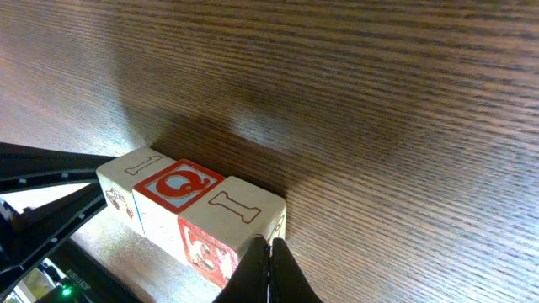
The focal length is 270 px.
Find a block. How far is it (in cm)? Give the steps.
Location: (137, 165)
Edges: (116, 210), (143, 147)
Span in the image = √((143 − 116)² + (210 − 147)²) = 69 px
Actual span ≈ 3.5 cm
Distance = focal length × actual span / span in the image = 270 × 3.5 / 69 = 13.7 cm
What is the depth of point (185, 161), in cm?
13.3
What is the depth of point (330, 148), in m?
0.092
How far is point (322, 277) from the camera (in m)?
0.121
